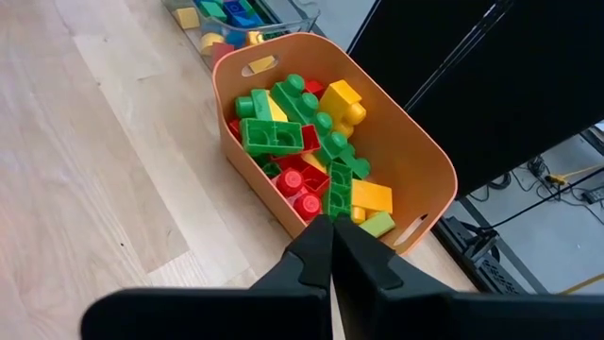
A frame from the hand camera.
If this photo were printed as a transparency, would the orange tub at pixel column 411, row 166 appear on the right or left when viewed face-down?

left

Pushing the orange tub at pixel column 411, row 166 from its left side in the image, would it travel toward the edge or the middle of the photo?

the edge

